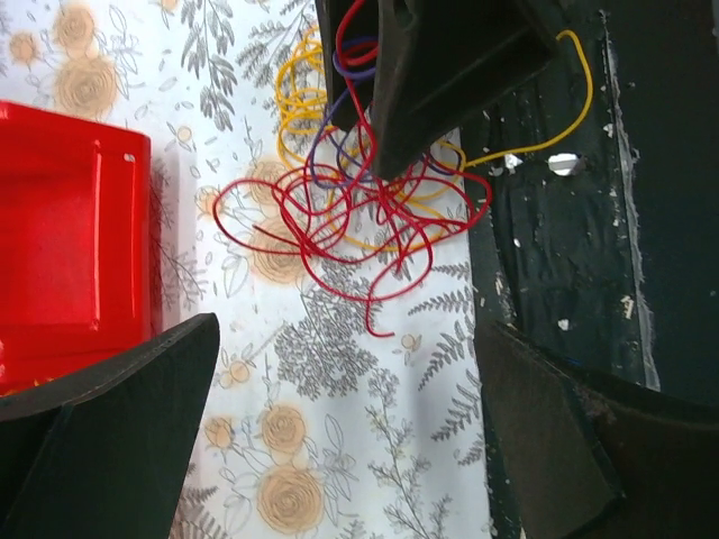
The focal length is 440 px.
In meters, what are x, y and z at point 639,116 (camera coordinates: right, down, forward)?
(0.160, -0.087, 0.241)

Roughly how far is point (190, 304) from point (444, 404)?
6.37 inches

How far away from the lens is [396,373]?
0.826ft

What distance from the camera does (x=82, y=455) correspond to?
0.074m

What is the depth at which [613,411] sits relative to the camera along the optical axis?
7.2cm

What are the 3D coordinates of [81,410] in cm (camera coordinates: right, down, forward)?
(-4.6, 2.3, 7.4)

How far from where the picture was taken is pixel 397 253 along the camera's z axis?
0.836 ft

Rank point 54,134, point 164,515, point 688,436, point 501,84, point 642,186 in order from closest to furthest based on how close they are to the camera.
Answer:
1. point 688,436
2. point 164,515
3. point 501,84
4. point 54,134
5. point 642,186

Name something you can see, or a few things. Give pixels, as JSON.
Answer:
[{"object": "cables", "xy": [337, 213]}]

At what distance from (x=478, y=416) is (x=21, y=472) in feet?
0.737

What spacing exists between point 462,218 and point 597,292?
8.5cm

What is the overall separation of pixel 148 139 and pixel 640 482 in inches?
10.47

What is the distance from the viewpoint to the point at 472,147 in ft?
0.840

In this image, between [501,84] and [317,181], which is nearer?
[501,84]

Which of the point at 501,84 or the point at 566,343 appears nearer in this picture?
the point at 501,84

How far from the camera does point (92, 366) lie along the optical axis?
0.096 metres

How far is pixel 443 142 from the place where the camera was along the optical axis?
25.4cm

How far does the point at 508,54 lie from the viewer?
15.5 centimetres
